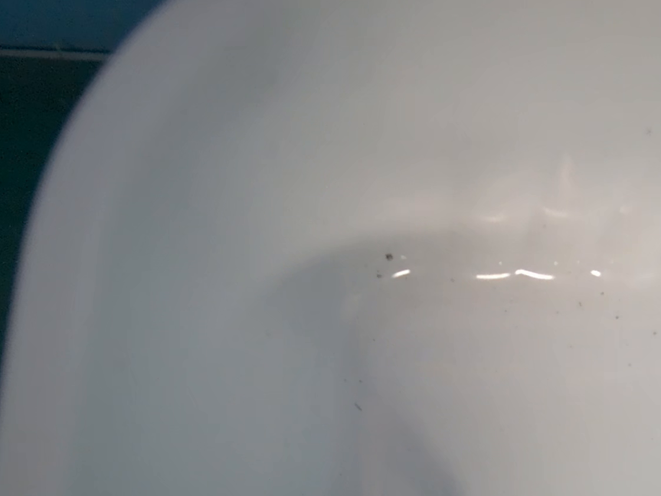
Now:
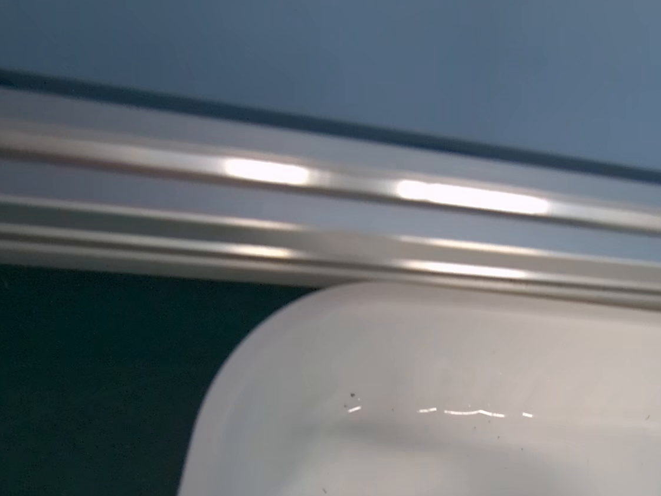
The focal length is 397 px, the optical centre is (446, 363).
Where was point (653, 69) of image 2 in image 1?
out of view
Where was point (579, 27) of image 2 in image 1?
out of view
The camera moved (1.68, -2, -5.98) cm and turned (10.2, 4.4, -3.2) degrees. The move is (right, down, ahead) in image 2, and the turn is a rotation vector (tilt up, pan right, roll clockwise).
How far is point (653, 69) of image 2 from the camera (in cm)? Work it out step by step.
Same point in image 1: out of view, so can't triangulate
Depth by eye ~ 11.5 cm
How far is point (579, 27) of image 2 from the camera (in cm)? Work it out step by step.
Same point in image 1: out of view, so can't triangulate
Depth by eye ~ 10.6 cm
